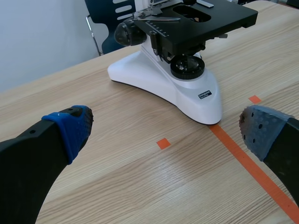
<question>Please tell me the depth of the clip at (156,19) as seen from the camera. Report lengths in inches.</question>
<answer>10.8 in.</answer>
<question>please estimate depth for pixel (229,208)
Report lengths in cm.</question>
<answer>25.6 cm.</answer>
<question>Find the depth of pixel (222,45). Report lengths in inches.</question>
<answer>20.8 in.</answer>
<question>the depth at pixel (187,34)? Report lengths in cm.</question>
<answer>23.4 cm.</answer>
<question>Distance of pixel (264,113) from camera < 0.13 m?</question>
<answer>Yes.</answer>
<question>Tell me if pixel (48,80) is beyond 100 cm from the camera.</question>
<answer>No.</answer>
